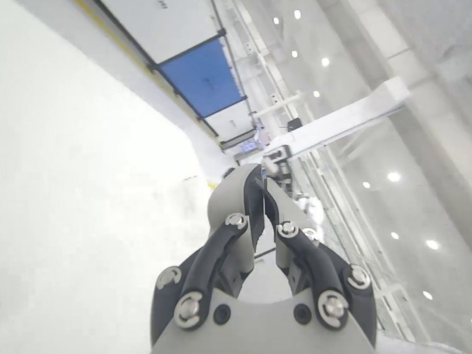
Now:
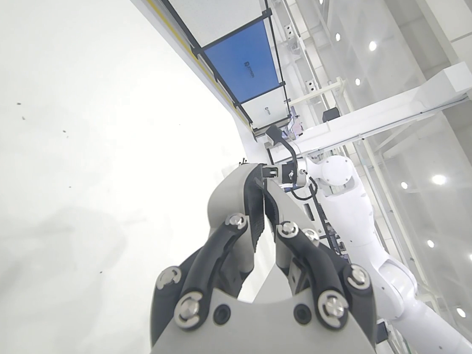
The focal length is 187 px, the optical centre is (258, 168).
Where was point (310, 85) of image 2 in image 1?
[274, 98]
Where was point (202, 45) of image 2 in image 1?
[158, 61]
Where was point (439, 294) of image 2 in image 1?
[405, 281]
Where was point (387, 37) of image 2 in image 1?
[336, 54]
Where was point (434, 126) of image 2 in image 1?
[384, 131]
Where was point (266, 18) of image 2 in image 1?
[222, 37]
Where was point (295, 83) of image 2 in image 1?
[259, 96]
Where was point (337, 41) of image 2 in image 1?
[294, 57]
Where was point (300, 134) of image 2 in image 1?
[267, 144]
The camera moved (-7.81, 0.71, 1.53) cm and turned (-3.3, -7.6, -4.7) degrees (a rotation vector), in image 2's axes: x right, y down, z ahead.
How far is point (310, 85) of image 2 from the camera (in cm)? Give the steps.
In image 1: (274, 98)
Lens distortion: small
With the camera's turn undone = (274, 98) rotated by (3.3, 7.6, 4.7) degrees = (307, 86)
Shift in x = 307 - 310 = -3 px, too small to triangulate
Estimated depth ≈ 451.4 cm
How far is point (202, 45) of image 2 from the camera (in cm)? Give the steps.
In image 1: (158, 61)
Lens distortion: small
With the camera's turn undone = (158, 61) rotated by (3.3, 7.6, 4.7) degrees = (194, 46)
Shift in x = 194 - 202 = -8 px, too small to triangulate
Estimated depth ≈ 185.9 cm
